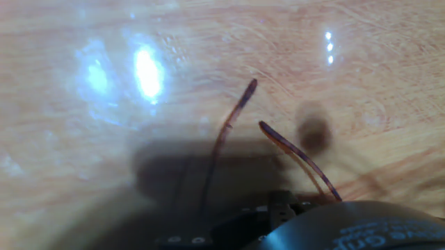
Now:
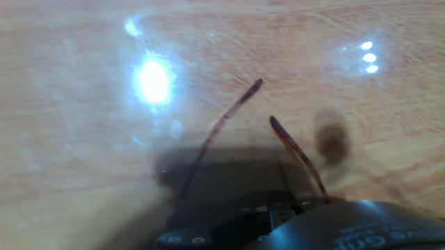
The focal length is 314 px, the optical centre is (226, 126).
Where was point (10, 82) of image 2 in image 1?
[36, 84]
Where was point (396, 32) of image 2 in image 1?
[411, 20]
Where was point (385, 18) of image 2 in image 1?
[401, 7]
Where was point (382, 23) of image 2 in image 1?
[398, 12]
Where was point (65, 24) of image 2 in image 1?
[88, 22]
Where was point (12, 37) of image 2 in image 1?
[34, 37]
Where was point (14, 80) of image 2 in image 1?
[40, 82]
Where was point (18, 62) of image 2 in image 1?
[42, 63]
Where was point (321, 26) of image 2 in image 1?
[341, 16]
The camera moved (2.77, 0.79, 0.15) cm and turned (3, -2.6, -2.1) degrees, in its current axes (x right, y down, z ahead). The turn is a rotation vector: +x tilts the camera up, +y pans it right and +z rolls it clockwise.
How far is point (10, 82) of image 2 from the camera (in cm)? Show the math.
In image 1: (36, 84)
Lens distortion: small
With the camera's turn undone = (36, 84) rotated by (-3, 2.6, 2.1) degrees = (57, 95)
Shift in x = 57 - 10 = 47 px
Pixels from centre = 57 - 226 = -169 px
Depth = (focal length * move right - pixels from centre * move ahead) / shift = (314 * 2.77 - (-169) * 0.15) / 47 = (869.78 - (-25.35)) / 47 = 895.13 / 47 = 19.0 cm
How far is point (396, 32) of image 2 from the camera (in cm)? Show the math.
In image 1: (411, 20)
Lens distortion: small
With the camera's turn undone = (411, 20) rotated by (-3, 2.6, 2.1) degrees = (431, 42)
Shift in x = 431 - 396 = 35 px
Pixels from centre = 431 - 226 = 205 px
Depth = (focal length * move right - pixels from centre * move ahead) / shift = (314 * 2.77 - 205 * 0.15) / 35 = (869.78 - 30.75) / 35 = 839.03 / 35 = 24.0 cm
